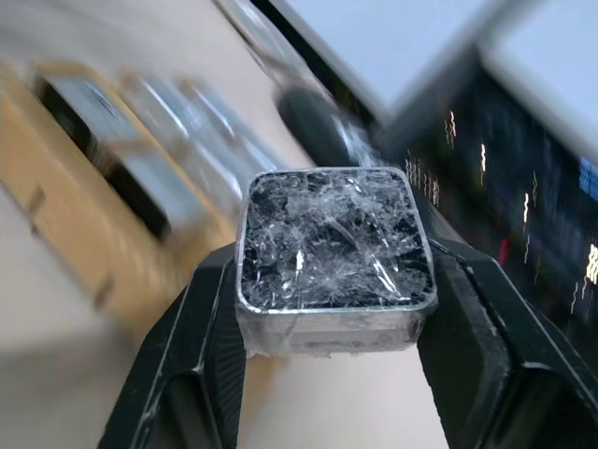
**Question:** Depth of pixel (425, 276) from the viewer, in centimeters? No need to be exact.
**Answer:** It's about 8 centimeters away.

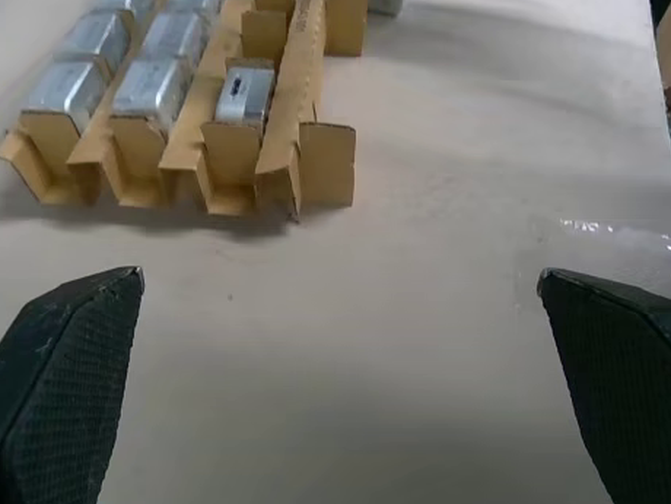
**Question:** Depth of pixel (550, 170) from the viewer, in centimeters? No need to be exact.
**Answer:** It's about 29 centimeters away.

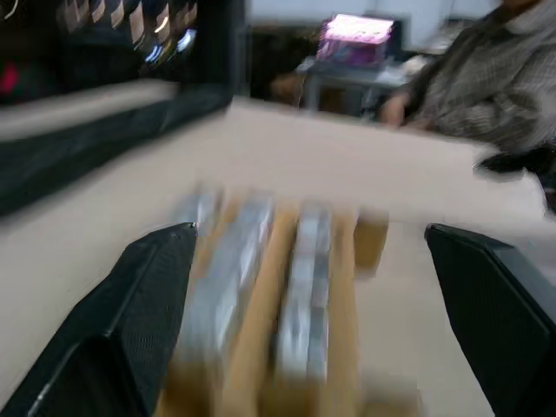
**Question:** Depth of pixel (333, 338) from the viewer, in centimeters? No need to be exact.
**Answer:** It's about 16 centimeters away.

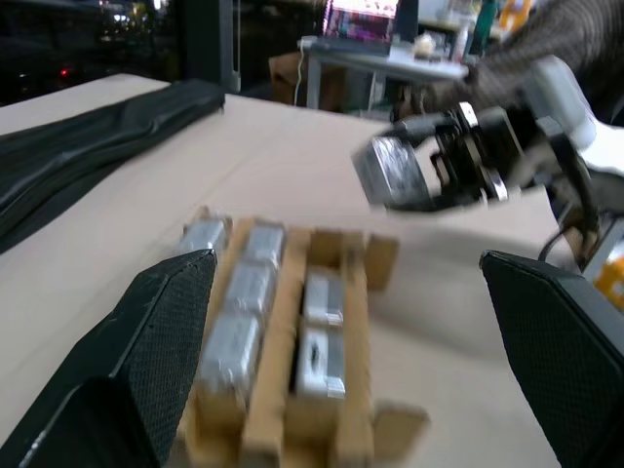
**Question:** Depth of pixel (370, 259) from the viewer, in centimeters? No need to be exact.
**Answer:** It's about 30 centimeters away.

